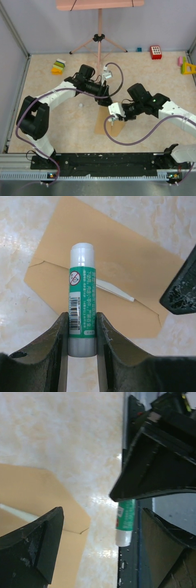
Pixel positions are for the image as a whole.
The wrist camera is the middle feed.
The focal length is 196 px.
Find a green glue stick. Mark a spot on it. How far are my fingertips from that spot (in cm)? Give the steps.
Where the fingertips would meet: pixel (83, 318), depth ≈ 14.9 cm
Green glue stick: pixel (81, 290), depth ≈ 12.9 cm
Ahead = object depth - fingertip depth = 12.9 - 14.9 = -2.0 cm
Right of the fingertips ≈ -0.1 cm
Down from the fingertips ≈ -2.1 cm
Straight-line distance = sqrt(ahead^2 + right^2 + down^2) = sqrt((-2.0)^2 + (-0.1)^2 + (-2.1)^2) = 2.9 cm
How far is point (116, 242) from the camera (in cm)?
27.8
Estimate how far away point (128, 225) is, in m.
0.28
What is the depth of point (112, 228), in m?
0.28
